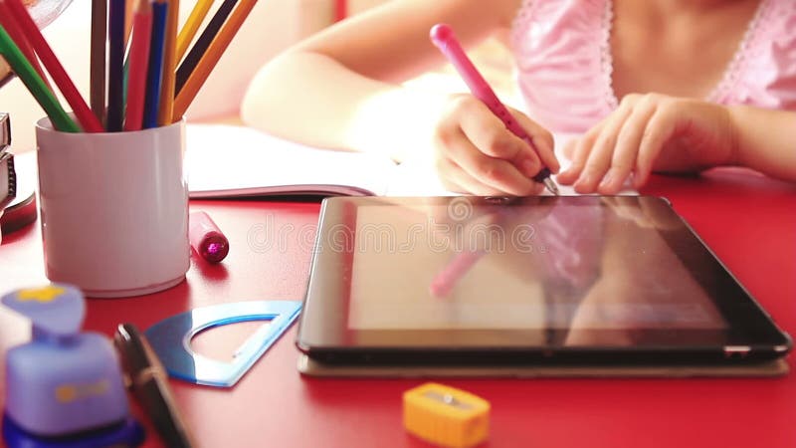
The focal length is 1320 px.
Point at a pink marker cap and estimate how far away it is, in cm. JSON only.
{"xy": [207, 238], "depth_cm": 77.6}
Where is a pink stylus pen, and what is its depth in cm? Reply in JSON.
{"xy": [483, 91], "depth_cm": 92.2}
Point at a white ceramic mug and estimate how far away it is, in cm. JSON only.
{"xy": [113, 208], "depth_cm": 69.1}
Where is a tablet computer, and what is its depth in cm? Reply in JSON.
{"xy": [523, 288], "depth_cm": 67.9}
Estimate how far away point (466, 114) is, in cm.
91.6
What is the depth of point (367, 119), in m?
1.078
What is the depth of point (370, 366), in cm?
62.4
